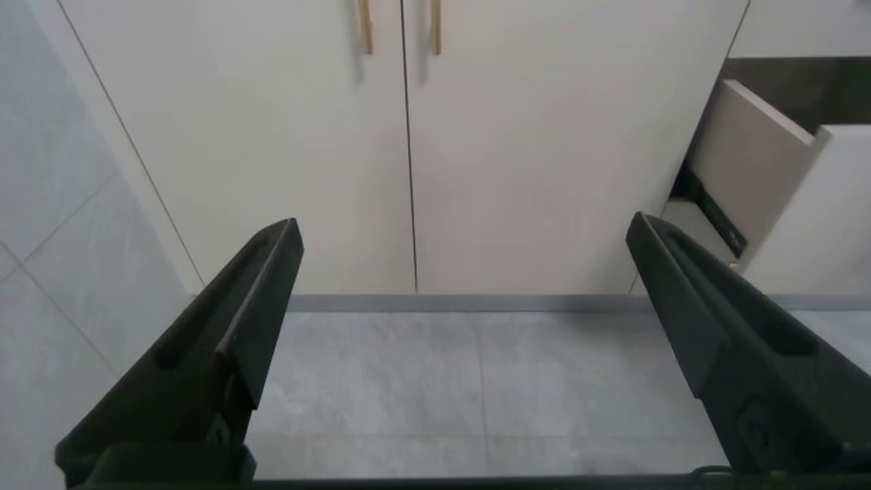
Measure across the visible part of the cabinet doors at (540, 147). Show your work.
Actual size ≈ 40.2 cm
Endpoints: (410, 147), (686, 147)
Apparent size = 686 − 410 = 276 px
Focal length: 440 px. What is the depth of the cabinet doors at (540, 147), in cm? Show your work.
Distance from the camera = focal length × actual size / apparent size = 440 × 40.2 / 276 = 64.1 cm
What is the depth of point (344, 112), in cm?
59.6
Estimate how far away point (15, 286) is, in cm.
47.6
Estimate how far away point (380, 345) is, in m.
0.924
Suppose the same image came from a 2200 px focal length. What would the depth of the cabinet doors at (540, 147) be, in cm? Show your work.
Distance from the camera = focal length × actual size / apparent size = 2200 × 40.2 / 276 = 320.4 cm
